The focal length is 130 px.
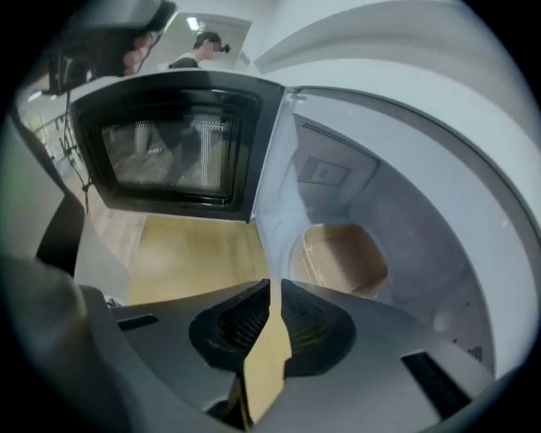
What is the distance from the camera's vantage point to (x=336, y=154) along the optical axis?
20.8 cm

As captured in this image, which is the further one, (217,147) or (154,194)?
(154,194)

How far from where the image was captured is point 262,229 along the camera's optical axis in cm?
24.5

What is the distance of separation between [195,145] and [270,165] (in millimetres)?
115

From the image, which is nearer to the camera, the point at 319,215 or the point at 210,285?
the point at 210,285

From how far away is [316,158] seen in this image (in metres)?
0.215

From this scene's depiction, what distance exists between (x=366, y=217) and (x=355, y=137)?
0.308m

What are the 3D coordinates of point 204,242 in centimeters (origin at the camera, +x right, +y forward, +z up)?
(-12.8, 22.3, -5.0)

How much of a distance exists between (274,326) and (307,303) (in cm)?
16.3

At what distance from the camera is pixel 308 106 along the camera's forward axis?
0.330ft

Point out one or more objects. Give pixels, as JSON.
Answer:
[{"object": "tan shallow container", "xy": [342, 254]}]

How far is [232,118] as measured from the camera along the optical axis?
134mm

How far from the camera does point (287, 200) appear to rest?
267 mm

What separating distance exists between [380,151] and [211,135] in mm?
187

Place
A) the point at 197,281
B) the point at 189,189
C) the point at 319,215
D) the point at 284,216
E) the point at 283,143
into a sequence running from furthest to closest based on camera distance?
1. the point at 319,215
2. the point at 284,216
3. the point at 189,189
4. the point at 197,281
5. the point at 283,143

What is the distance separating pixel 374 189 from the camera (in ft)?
0.886

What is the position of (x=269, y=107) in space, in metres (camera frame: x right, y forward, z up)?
(-0.003, 0.127, 0.130)

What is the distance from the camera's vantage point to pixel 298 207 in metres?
0.288
